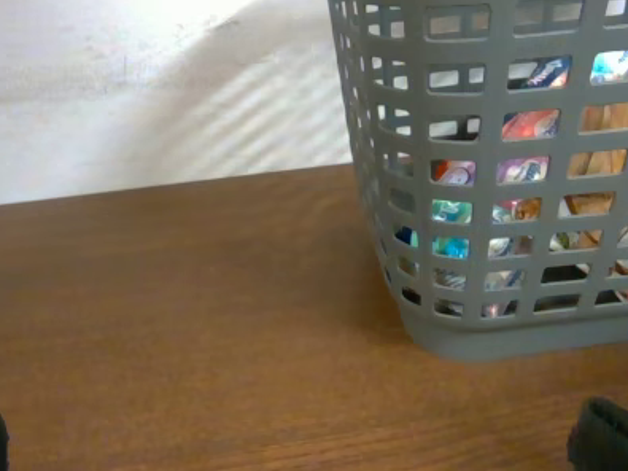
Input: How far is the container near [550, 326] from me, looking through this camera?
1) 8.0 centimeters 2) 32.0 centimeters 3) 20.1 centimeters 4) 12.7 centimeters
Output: 2
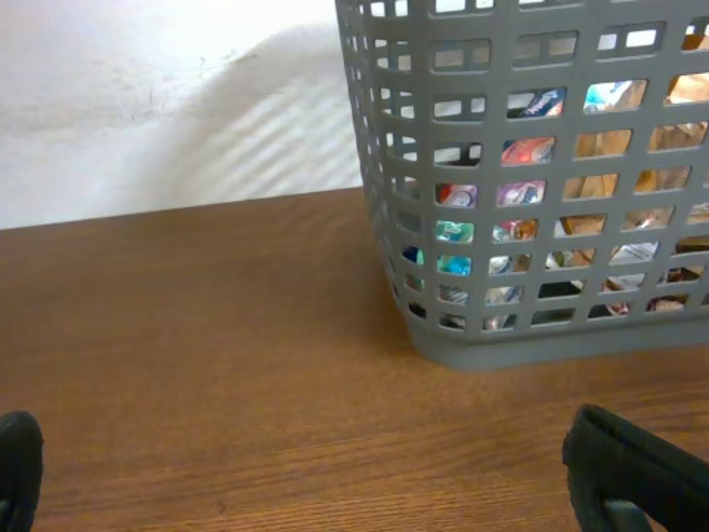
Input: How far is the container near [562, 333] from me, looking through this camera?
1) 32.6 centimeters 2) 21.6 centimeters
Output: 1
